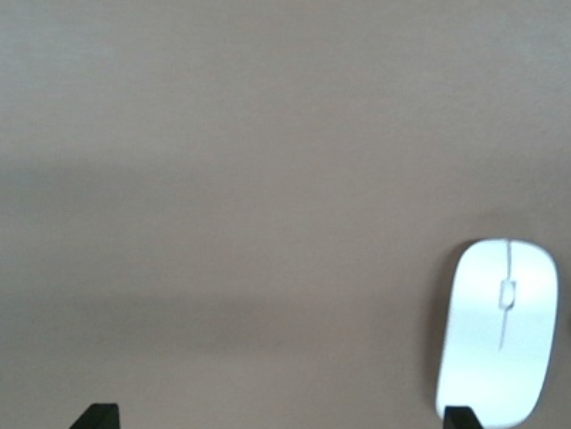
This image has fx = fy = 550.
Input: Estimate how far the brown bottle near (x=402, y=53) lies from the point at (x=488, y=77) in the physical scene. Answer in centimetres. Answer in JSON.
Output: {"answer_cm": null}
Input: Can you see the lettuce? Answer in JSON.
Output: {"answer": false}
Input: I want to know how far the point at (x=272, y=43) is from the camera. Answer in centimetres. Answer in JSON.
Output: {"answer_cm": 29.2}
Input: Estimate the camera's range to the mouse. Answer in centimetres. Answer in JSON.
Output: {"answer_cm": 28.4}
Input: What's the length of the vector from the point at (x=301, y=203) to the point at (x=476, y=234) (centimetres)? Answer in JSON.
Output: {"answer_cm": 9.9}
